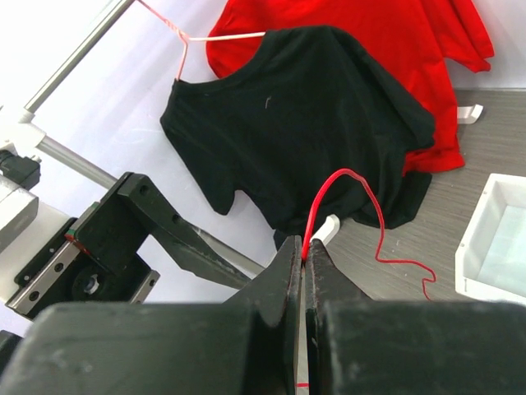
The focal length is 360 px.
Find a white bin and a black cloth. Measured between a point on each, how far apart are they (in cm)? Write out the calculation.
White bin: at (509, 254), depth ≈ 53.4 cm
Black cloth: at (310, 114), depth ≈ 57.5 cm
Difference across the image ≈ 37.3 cm
Depth difference = 57.5 - 53.4 = 4.1 cm
Total distance = sqrt(difference across the image^2 + depth difference^2) = sqrt(37.3^2 + 4.1^2) = 37.5 cm
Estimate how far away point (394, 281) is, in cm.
62.7
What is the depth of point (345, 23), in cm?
61.5
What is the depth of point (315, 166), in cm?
70.2
